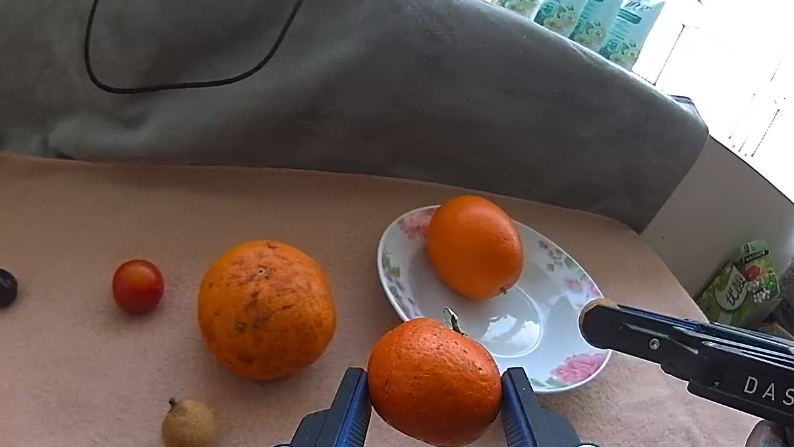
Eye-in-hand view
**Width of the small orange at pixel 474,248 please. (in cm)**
6.3 cm

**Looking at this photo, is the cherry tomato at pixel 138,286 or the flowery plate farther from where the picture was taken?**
The flowery plate

